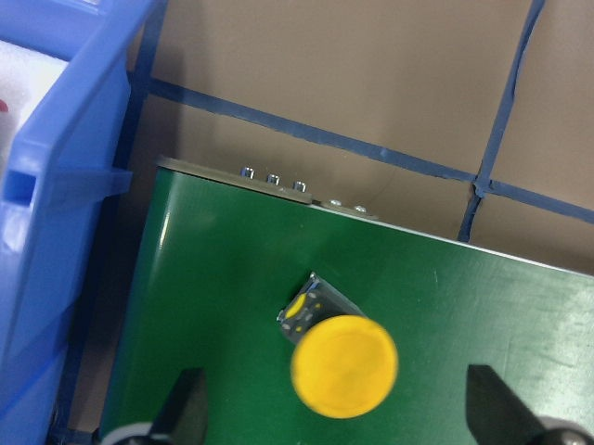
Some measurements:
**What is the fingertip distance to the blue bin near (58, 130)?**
13.0 cm.

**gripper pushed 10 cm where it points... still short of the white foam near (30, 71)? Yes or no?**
No.

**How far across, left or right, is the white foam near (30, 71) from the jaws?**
Left by 15.9 cm.

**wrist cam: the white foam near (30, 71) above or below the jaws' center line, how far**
Up by 13.1 cm.

